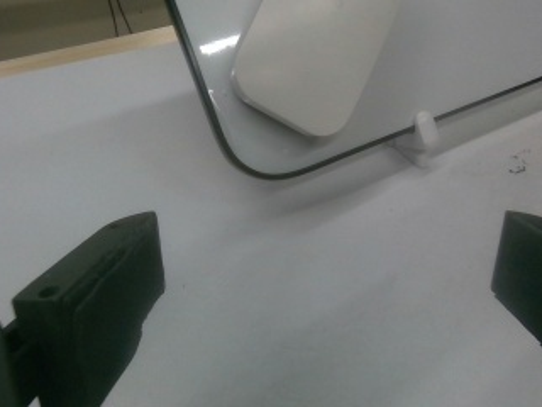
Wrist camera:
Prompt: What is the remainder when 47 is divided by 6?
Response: The remainder is 5.

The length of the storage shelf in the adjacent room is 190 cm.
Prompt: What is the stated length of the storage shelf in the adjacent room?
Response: 190 cm

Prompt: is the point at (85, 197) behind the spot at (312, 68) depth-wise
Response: Yes.

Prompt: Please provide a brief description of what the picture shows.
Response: Two dark gripper fingers are open above a pale surface, near a clear panel with a rounded corner and a smooth white object on it.

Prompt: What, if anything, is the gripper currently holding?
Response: Nothing; it is empty

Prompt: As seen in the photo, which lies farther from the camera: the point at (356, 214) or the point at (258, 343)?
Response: The point at (356, 214).

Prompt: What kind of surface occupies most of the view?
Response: A plain, pale, flat surface

